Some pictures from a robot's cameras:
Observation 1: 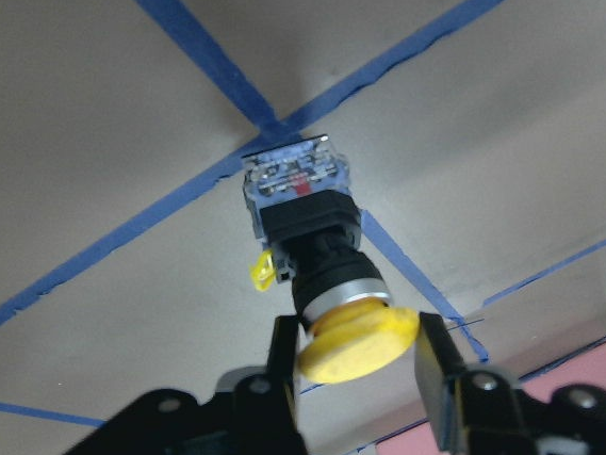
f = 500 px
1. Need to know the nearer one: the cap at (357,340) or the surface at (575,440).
The surface at (575,440)
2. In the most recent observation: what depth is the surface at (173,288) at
25 cm
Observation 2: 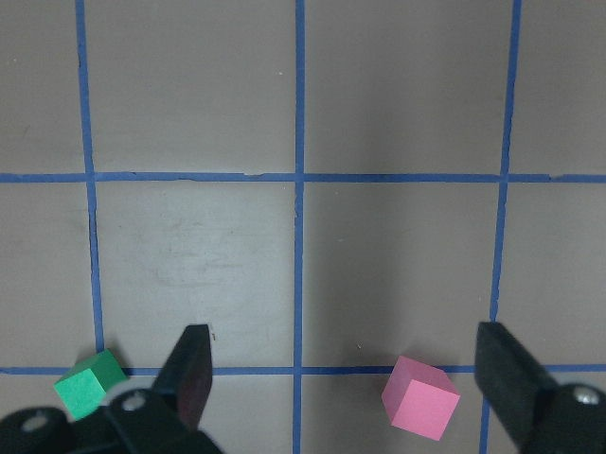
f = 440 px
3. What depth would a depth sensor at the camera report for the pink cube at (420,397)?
49 cm
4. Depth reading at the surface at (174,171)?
50 cm
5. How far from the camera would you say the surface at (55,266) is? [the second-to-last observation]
22 cm
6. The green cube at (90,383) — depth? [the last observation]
49 cm
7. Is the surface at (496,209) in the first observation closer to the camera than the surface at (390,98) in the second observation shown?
Yes
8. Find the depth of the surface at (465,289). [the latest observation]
53 cm
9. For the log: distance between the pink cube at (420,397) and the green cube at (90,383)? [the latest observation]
36 cm
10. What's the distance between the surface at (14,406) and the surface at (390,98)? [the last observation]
58 cm
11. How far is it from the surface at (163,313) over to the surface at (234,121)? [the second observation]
24 cm
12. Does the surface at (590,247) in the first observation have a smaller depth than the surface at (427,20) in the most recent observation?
Yes
